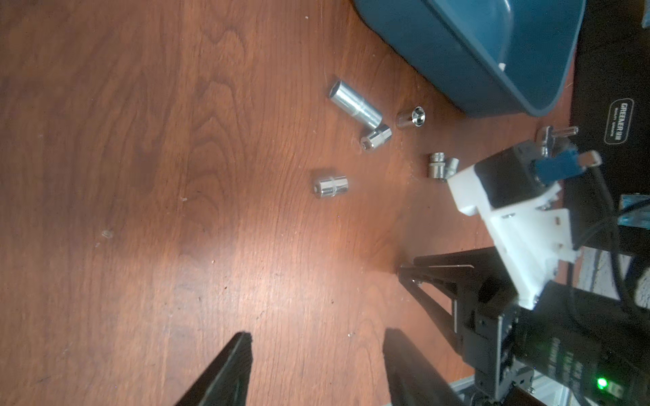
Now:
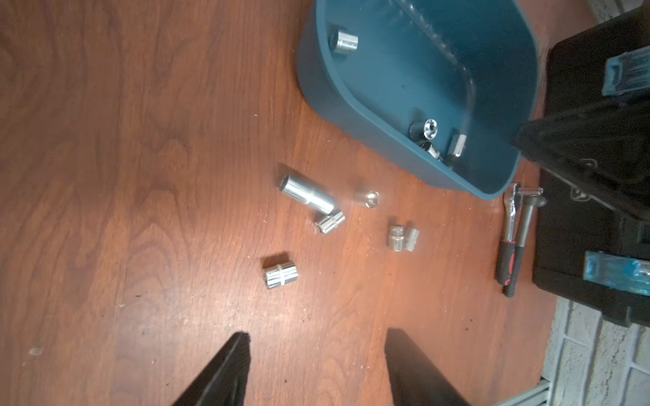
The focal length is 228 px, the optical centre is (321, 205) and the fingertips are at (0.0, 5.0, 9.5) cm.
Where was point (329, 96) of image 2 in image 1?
out of view
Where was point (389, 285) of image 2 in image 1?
[428, 218]
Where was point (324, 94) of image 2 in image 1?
out of view
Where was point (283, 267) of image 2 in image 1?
[334, 178]
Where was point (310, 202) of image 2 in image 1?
[360, 112]
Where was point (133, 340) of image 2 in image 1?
[195, 237]
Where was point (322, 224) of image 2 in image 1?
[370, 139]
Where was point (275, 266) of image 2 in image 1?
[326, 176]
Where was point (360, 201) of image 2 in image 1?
[404, 122]
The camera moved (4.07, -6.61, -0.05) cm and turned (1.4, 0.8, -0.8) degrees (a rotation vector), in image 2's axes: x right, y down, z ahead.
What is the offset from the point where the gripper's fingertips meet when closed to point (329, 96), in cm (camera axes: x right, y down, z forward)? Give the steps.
In image 1: out of view, so can't triangulate
Depth by eye ≈ 15.2 cm
Right of the camera ≈ 0.6 cm
Down from the camera ≈ -6.9 cm
From the fingertips = (right, down, depth) - fingertips = (0.6, -6.9, 15.2) - (0.0, 5.0, 9.5) = (0.6, -11.9, 5.7) cm
Between the fingers? no
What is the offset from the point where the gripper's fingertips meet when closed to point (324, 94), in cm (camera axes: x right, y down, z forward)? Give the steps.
In image 1: out of view, so can't triangulate
Depth by eye ≈ 15.5 cm
Right of the camera ≈ 0.2 cm
Down from the camera ≈ -7.1 cm
From the fingertips = (right, down, depth) - fingertips = (0.2, -7.1, 15.5) - (0.0, 5.0, 9.5) = (0.2, -12.1, 6.0) cm
Between the fingers? no
